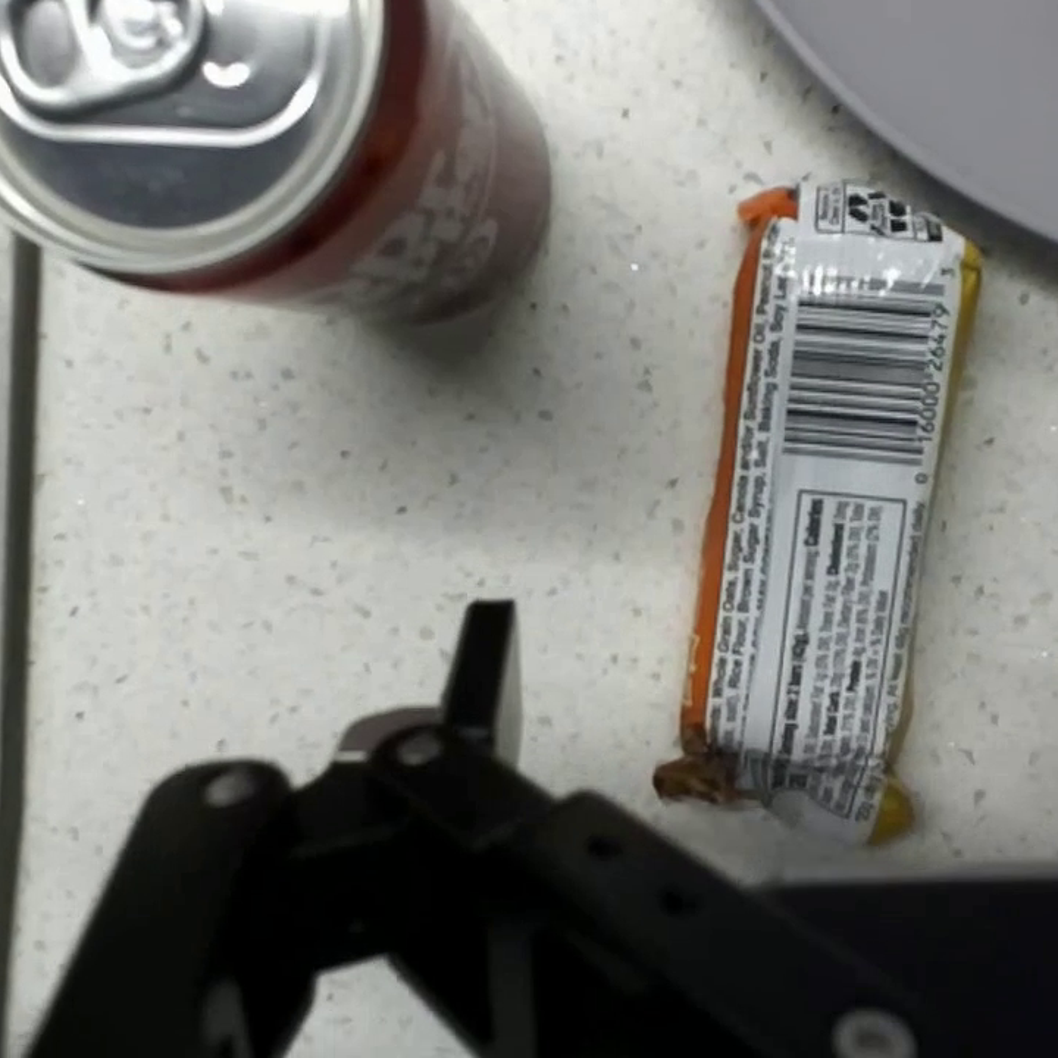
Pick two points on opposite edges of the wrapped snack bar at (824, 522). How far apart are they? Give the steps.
True size ~ 11.8 cm
Endpoints: (781, 816), (874, 185)
Apparent size = sqrt((874 - 781)**2 + (816 - 185)**2) = 638 px
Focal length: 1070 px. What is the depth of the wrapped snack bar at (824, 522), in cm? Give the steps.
Depth = focal length * true size / apparent size = 1070 * 11.8 / 638 = 19.8 cm
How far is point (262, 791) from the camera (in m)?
0.11
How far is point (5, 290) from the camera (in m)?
0.23
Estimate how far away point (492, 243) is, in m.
0.18
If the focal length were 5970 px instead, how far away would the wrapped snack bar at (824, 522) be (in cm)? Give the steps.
Depth = focal length * true size / apparent size = 5970 * 11.8 / 638 = 110.4 cm
